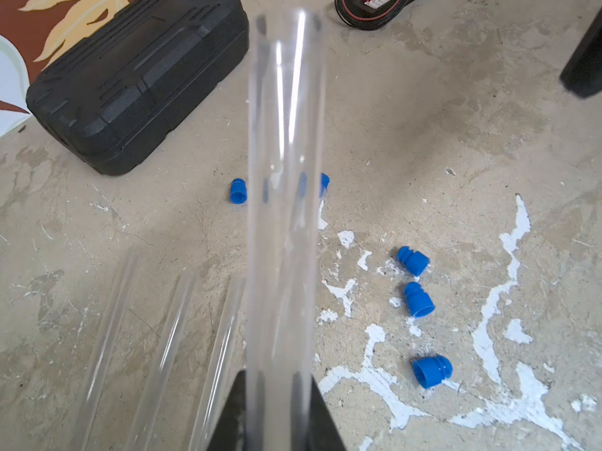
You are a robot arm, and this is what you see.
measured depth of point (223, 24) ... 33.2cm.
dist point (223, 24) to point (323, 245) ... 25.8cm.
straight-line distance point (74, 176) to point (240, 292) ... 24.1cm.
which farther point (447, 119) vs point (323, 245) ... Point (447, 119).
point (232, 259) depth value ... 26.4cm.
camera range to point (336, 167) ... 30.0cm.
